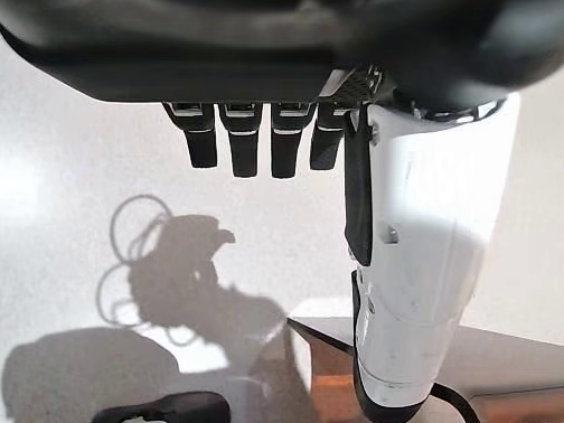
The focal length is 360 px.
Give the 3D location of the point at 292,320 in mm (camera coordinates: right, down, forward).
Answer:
(16, 171, 577)

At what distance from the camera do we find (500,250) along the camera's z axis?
74.8cm

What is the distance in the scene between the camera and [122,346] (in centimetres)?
51.4

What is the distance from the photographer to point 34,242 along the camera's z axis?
51.7cm

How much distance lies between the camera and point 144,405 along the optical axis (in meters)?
0.496

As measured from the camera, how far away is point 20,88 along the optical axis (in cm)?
57.4

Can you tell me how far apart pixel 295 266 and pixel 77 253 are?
0.341 metres

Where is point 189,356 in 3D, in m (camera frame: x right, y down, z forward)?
(-0.136, 0.212, 0.536)

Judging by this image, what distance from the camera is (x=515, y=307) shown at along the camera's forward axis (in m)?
0.724

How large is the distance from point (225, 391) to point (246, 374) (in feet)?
0.124

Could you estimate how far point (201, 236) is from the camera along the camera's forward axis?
59.3 cm

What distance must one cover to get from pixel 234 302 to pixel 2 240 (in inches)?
13.66

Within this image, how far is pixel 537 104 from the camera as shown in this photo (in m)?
0.892

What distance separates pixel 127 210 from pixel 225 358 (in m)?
0.274

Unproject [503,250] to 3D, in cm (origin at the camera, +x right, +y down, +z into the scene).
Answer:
(44.2, 7.7, 75.0)

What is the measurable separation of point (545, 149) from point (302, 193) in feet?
2.015

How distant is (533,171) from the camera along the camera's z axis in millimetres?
831

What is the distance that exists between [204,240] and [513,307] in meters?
0.602
